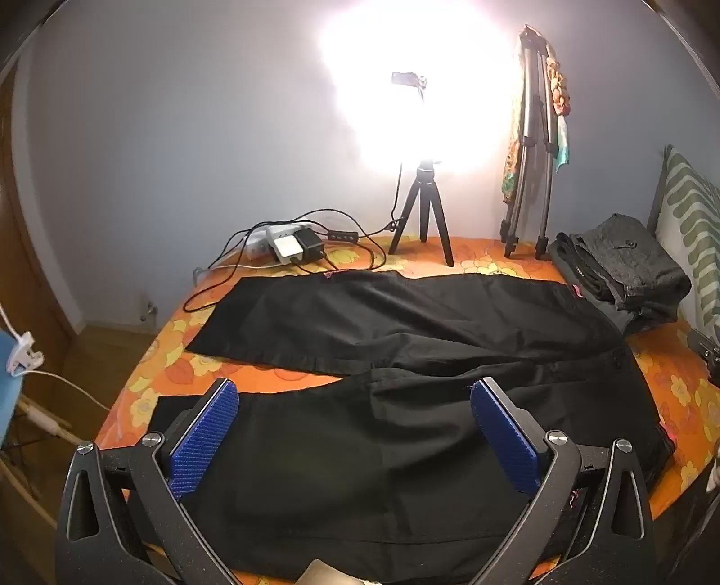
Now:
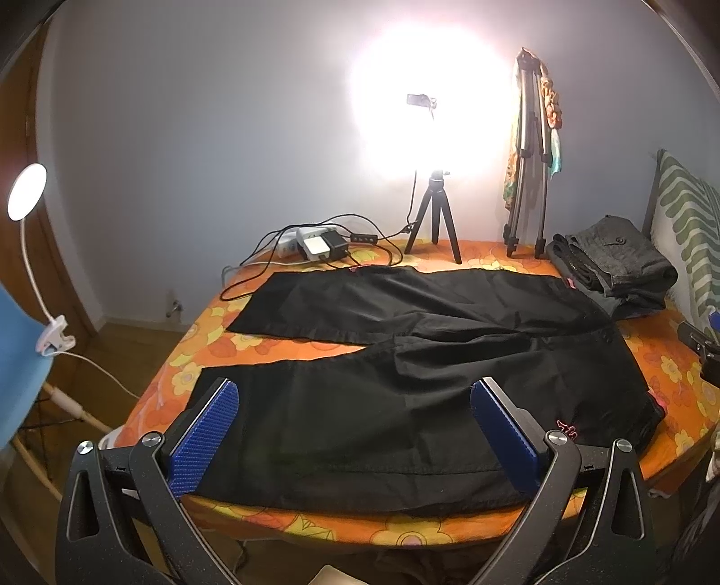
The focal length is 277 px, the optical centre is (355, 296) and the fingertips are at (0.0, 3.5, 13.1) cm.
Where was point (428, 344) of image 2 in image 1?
[412, 381]
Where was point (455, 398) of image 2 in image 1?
[441, 453]
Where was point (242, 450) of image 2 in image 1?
[195, 505]
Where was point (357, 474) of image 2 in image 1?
[322, 541]
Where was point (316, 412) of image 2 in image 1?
[274, 464]
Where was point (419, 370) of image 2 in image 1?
[400, 414]
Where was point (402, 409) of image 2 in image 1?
[378, 468]
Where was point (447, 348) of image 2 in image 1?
[435, 385]
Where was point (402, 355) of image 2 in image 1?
[380, 394]
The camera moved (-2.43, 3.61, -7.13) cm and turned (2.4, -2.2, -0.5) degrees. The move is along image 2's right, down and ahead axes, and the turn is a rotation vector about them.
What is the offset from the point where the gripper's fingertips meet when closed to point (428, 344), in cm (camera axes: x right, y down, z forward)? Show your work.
Same point in image 1: (412, 381)
Lens distortion: small
Without the rotation = (412, 381) rotated by (-2.4, 2.2, 0.5) degrees = (423, 395)
Shift in y = 395 - 344 = 51 px
Pixels from centre = 395 - 296 = 99 px
Depth = (focal length · move down - pixels from centre · move ahead) / shift = (277 · 3.61 - 99 · (-7.13)) / 51 = (999.97 - (-705.87)) / 51 = 1705.84 / 51 = 33.4 cm
Right of the camera ≈ 9.2 cm
Down from the camera ≈ 6.1 cm
From the fingertips = (right, down, depth) - fingertips = (9.2, 6.1, 33.4) - (0.0, 3.5, 13.1) = (9.2, 2.6, 20.3) cm
Between the fingers? no
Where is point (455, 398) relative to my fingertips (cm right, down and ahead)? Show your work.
Same point in image 1: (441, 453)
Lens distortion: too large to triangulate
Depth ≈ 26.5 cm
Right of the camera ≈ 10.6 cm
Down from the camera ≈ 10.7 cm
From the fingertips = (right, down, depth) - fingertips = (10.6, 10.7, 26.5) - (0.0, 3.5, 13.1) = (10.6, 7.2, 13.4) cm
Between the fingers? no
